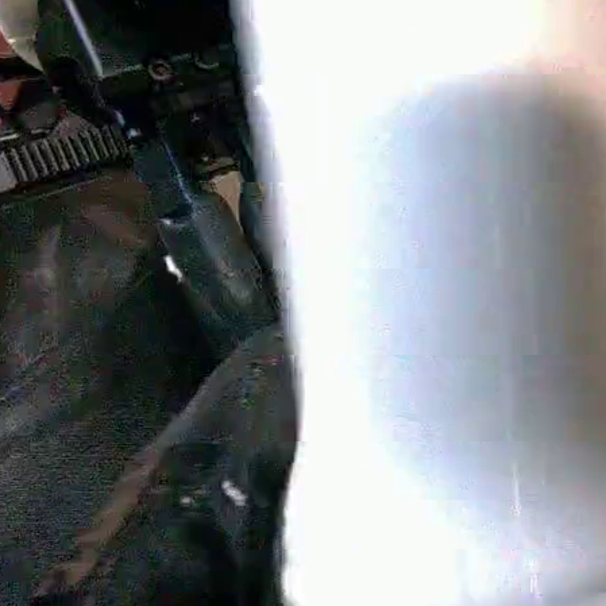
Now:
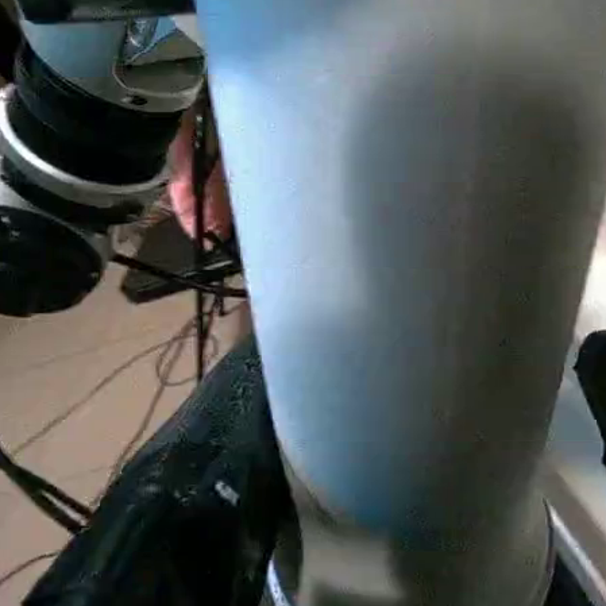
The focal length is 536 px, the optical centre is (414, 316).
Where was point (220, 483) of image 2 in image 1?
on the gripper
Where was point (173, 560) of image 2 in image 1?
on the gripper
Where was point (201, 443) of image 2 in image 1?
on the gripper
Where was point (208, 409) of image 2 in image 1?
on the gripper
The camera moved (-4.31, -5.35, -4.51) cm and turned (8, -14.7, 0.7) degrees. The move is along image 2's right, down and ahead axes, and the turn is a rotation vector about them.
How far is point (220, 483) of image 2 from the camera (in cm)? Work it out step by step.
In image 1: it moves with the camera, so can't triangulate
Depth by eye: about 6.2 cm
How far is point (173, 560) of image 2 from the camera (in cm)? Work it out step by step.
In image 1: it moves with the camera, so can't triangulate
Depth by eye: about 5.6 cm
